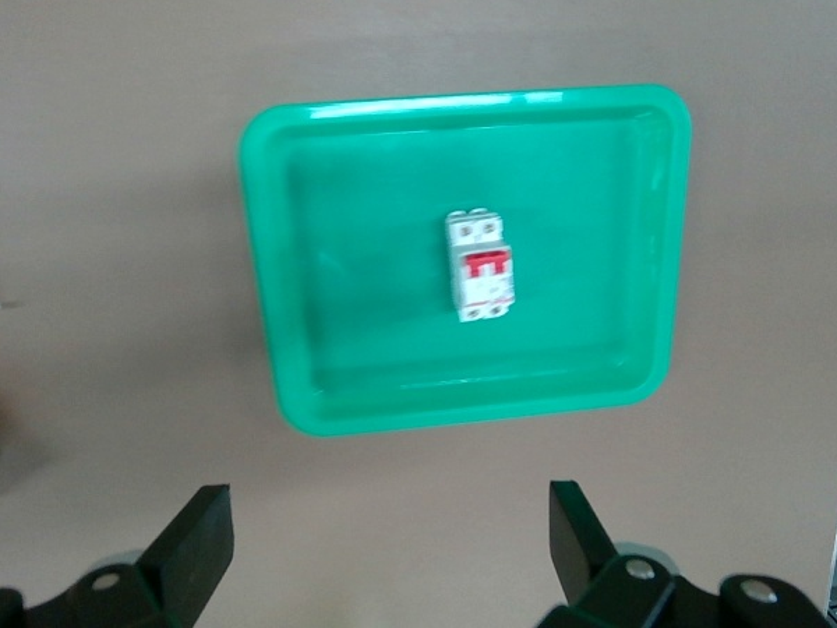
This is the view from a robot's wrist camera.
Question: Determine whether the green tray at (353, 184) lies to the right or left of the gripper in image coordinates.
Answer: left

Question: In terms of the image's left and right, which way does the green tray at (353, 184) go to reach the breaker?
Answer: right

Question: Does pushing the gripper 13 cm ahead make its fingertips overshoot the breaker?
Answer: no

